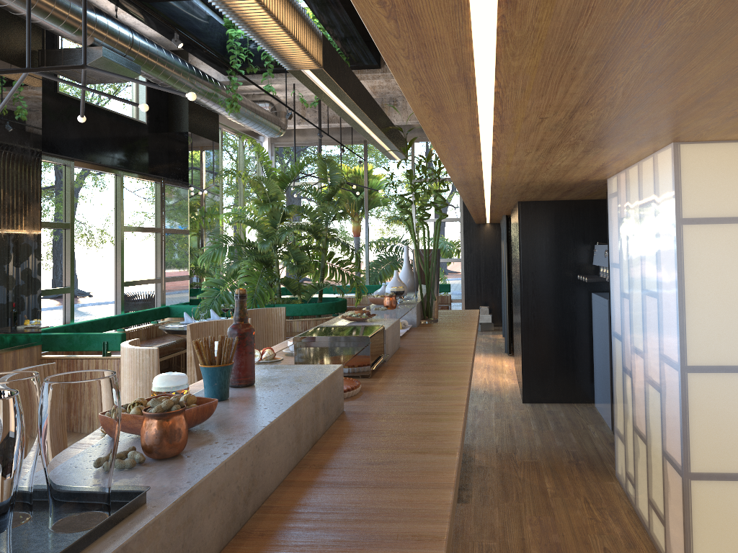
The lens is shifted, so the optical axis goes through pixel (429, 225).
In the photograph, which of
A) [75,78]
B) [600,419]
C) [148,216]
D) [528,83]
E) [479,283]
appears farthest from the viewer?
[479,283]

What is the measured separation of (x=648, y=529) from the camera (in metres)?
3.47

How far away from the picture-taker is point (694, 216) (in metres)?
2.83

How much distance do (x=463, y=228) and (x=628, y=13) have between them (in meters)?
11.6

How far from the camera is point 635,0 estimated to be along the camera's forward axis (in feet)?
3.85

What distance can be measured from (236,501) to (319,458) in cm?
43

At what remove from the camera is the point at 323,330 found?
283 centimetres

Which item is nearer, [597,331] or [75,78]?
[597,331]

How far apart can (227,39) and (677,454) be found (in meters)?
7.35

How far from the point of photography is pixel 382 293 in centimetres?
450

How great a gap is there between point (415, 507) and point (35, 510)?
68 centimetres

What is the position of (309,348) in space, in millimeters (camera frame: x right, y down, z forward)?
(-463, 475, 2461)

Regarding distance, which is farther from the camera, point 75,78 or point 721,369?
point 75,78

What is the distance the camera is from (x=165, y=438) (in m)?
1.16

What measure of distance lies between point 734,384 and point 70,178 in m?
6.87

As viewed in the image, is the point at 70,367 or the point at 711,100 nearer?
the point at 711,100

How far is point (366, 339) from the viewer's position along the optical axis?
262 cm

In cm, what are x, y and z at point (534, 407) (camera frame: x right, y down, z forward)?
(102, 177, 624)

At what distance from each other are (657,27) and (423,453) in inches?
45.6

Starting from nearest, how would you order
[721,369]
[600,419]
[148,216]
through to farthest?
[721,369]
[600,419]
[148,216]

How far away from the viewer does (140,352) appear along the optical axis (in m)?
3.13

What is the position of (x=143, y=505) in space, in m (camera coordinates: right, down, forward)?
(-0.43, 0.42, 0.97)

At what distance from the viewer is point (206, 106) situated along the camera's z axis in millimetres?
8462
